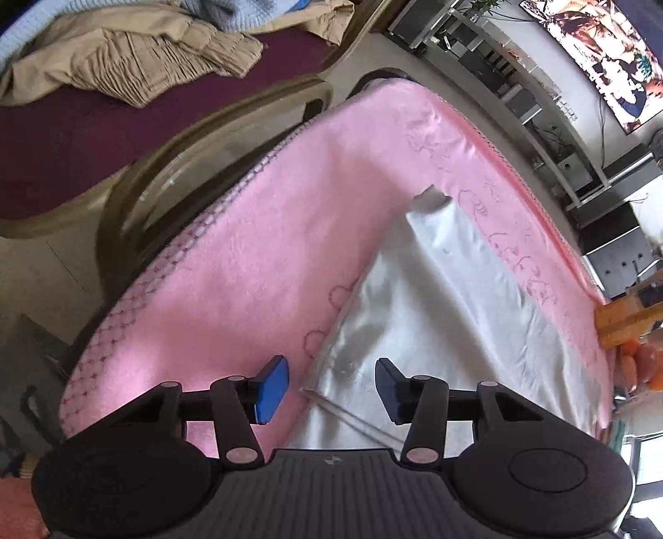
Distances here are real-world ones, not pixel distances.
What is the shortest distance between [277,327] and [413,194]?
0.181m

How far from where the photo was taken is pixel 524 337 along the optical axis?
270 mm

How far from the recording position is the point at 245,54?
0.126 metres

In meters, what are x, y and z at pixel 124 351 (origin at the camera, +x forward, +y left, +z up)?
(0.119, 0.098, -0.028)

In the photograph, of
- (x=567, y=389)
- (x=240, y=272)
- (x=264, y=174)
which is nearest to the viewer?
(x=240, y=272)

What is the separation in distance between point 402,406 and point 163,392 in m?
0.079

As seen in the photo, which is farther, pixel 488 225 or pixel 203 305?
pixel 488 225

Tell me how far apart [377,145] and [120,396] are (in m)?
0.283

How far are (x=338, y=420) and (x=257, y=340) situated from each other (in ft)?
0.194

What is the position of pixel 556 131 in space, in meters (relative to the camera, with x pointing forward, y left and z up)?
(1.544, -1.575, 1.139)

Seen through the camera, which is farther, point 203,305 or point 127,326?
point 203,305

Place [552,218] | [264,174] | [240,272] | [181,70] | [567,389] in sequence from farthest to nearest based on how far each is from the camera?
[552,218], [567,389], [264,174], [240,272], [181,70]

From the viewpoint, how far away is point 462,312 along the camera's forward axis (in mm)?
222

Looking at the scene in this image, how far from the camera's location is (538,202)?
1.403ft

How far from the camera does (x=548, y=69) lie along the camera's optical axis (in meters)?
1.254

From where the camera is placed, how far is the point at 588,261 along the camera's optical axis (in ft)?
5.644

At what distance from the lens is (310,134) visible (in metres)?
0.234

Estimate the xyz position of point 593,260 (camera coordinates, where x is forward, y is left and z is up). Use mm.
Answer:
(1687, -1917, 238)

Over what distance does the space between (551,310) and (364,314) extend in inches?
12.38

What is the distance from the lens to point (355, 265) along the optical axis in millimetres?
204

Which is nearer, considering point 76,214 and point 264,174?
point 76,214

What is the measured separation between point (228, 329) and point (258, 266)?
41mm

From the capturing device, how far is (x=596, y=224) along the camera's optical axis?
1.664 m
